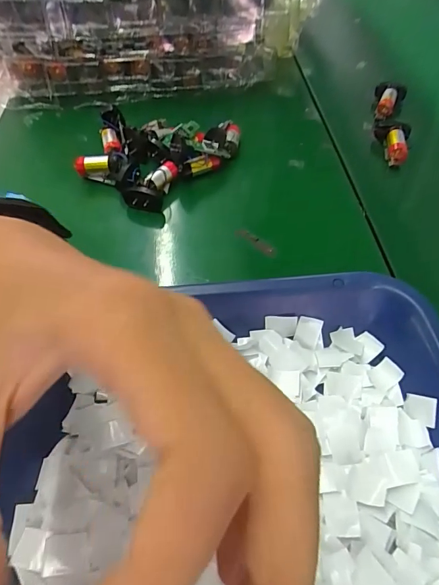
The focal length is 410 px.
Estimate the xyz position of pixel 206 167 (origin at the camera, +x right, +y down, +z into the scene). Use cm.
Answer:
(-1.1, -11.2, 36.5)

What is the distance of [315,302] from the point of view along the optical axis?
0.846 feet

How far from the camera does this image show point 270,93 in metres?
0.462

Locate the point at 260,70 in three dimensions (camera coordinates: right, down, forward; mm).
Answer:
(47, -253, 461)

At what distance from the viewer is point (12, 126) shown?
466 mm

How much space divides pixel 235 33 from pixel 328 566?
0.439 m

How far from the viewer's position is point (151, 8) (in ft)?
1.220

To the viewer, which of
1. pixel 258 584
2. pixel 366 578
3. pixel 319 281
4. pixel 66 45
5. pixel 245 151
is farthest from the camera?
pixel 245 151

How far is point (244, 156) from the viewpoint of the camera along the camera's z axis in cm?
55.9

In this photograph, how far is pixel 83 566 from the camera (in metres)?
0.183

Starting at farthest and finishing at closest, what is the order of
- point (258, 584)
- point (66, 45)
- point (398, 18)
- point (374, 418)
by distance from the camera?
point (398, 18)
point (66, 45)
point (374, 418)
point (258, 584)

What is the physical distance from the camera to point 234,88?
45.0cm

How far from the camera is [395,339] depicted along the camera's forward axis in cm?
24.8

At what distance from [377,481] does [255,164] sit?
461mm

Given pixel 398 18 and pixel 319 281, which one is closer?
pixel 319 281

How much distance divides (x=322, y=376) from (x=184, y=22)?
1.194ft

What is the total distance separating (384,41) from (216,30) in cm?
86.1

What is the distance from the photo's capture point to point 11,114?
0.452 metres

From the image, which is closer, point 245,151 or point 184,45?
point 184,45

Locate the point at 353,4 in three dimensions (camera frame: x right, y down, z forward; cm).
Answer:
(36.8, -79.1, 110.1)

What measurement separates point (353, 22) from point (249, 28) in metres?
0.936

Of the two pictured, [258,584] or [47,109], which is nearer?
[258,584]

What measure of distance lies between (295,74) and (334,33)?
92.6cm
